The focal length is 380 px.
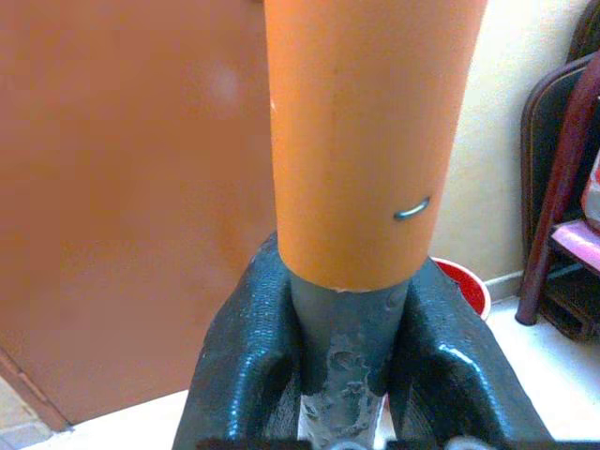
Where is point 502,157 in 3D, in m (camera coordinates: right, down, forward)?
(0.456, -0.154, 0.872)

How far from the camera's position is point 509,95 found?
31.74 inches

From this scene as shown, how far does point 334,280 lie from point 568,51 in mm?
998

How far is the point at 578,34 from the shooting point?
785mm

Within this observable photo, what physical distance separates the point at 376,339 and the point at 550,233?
97.1 centimetres

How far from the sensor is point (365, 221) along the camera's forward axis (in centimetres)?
5.5

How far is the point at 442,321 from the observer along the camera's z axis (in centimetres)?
6.3

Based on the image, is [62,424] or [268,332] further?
[62,424]

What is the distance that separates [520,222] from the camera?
3.258 feet

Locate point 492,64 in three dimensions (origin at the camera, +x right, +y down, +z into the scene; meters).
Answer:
(0.383, -0.325, 0.772)

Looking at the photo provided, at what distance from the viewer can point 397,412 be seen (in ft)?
0.224

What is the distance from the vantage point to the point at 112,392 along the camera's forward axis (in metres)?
0.878

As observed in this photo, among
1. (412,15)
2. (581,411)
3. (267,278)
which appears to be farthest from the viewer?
(581,411)

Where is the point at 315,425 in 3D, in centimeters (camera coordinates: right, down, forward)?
(0.3, 4.3, 8.2)

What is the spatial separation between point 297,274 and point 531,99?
3.065 feet

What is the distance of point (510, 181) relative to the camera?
0.912 metres

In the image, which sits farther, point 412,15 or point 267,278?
point 267,278

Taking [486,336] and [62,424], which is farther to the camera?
[62,424]

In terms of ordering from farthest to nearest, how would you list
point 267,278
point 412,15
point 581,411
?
point 581,411, point 267,278, point 412,15

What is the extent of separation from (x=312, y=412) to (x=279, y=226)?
0.141 ft

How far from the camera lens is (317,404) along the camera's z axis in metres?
0.077

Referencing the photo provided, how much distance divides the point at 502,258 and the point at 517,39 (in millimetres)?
562
